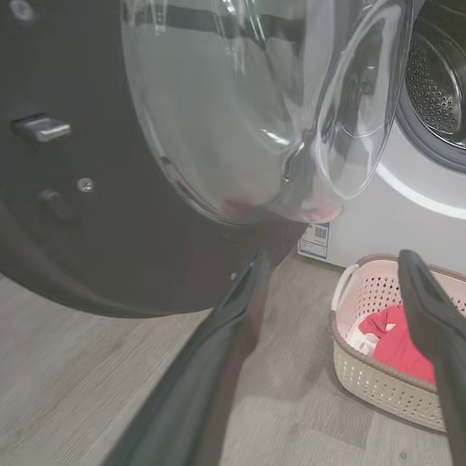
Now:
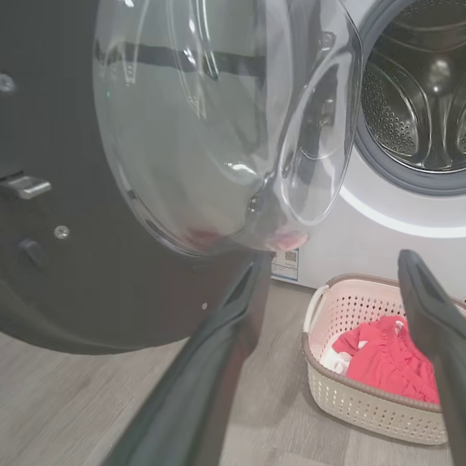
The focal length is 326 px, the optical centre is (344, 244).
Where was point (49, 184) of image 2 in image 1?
[68, 127]
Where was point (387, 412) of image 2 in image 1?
[413, 398]
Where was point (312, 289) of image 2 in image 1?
[341, 267]
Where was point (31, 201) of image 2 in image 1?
[51, 146]
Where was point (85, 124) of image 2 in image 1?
[111, 68]
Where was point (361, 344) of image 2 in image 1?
[389, 327]
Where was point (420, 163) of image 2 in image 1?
[461, 142]
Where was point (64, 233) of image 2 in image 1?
[89, 186]
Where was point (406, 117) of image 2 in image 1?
[449, 92]
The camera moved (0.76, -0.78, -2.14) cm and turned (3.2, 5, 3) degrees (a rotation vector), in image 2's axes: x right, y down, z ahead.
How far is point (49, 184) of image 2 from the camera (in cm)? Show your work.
Same point in image 1: (68, 127)
Lens distortion: too large to triangulate
Depth by eye ≈ 16.3 cm
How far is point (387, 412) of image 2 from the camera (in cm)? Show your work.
Same point in image 1: (413, 398)
Lens distortion: small
Corrected for the turn = (413, 398) rotated by (-3.2, -5, -3) degrees = (394, 415)
Parallax in x = 394 - 387 = 7 px, too small to triangulate
Depth by eye ≈ 48.1 cm
